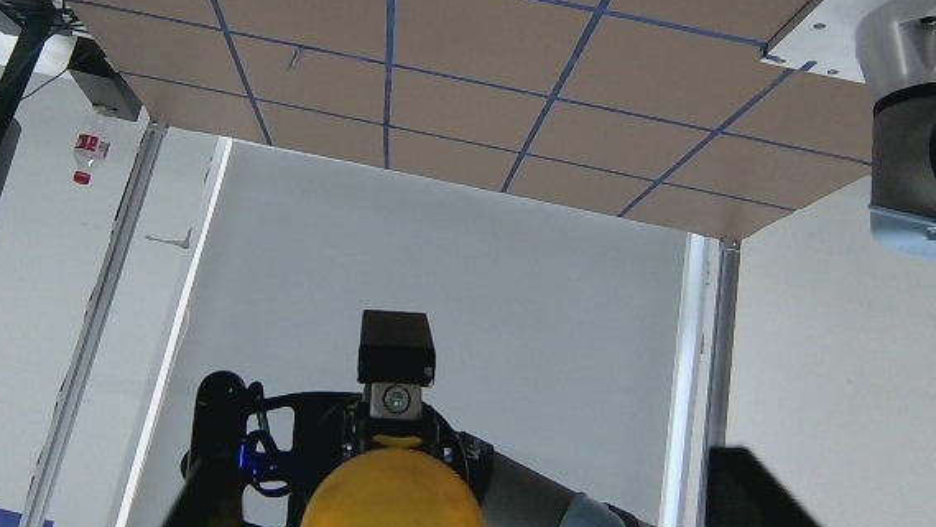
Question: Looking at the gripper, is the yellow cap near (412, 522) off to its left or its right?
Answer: left

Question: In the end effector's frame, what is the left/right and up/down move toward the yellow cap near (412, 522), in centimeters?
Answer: left: 1.3 / down: 6.4

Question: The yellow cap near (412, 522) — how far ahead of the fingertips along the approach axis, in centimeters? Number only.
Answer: 9.6

